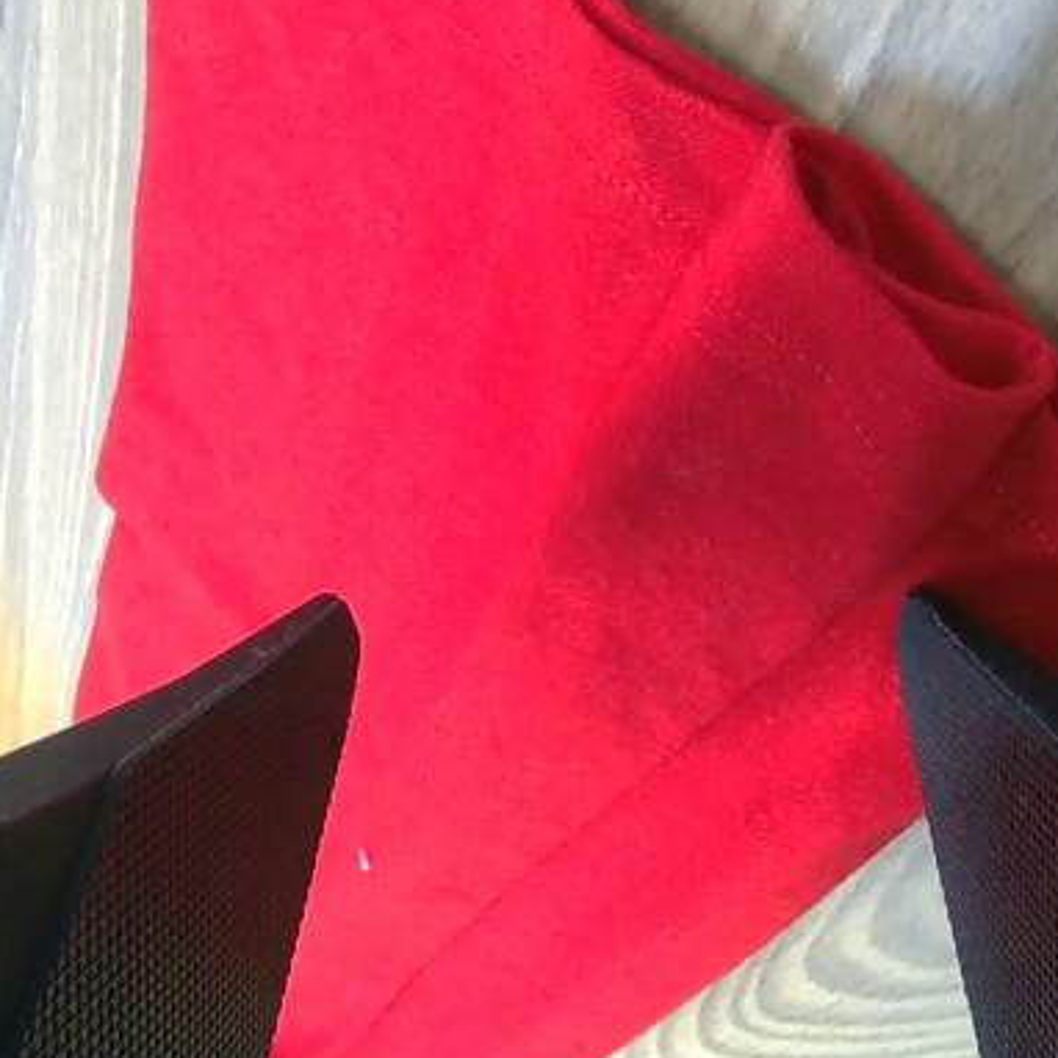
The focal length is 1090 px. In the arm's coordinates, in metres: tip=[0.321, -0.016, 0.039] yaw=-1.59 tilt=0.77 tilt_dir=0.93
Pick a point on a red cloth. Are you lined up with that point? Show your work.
Red cloth: pixel (541, 347)
Going straight down, the gripper lands at: (691, 570)
Gap right in the picture ≈ -0.033 m
Gap up in the picture ≈ 0.027 m
Picture right, in the arm's axes = (cos(yaw), sin(yaw)) = (cos(-1.59), sin(-1.59)) = (-0.019, -1.000)
Picture up, in the arm's axes = (-sin(yaw), cos(yaw)) = (1.000, -0.019)
Move = gap right × picture right + gap up × picture up = -0.033 × (-0.019, -1.000) + 0.027 × (1.000, -0.019) = (0.028, 0.032) m
New position = tip + move = (0.321, -0.016) + (0.028, 0.032) = (0.349, 0.016) m
Length of the move = √(0.028² + 0.032²) = 0.043 m
Lined up (within 0.02 m)? 0.043 ≥ 0.02, so no
